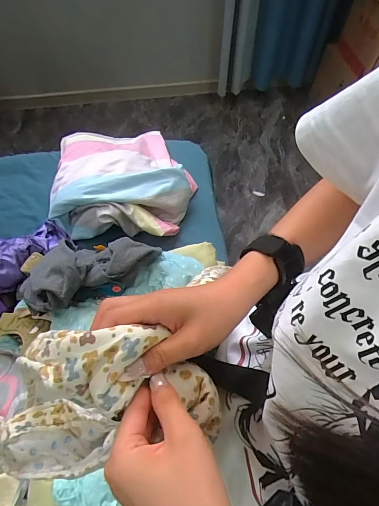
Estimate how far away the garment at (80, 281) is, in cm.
68.3
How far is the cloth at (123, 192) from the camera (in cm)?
94.6
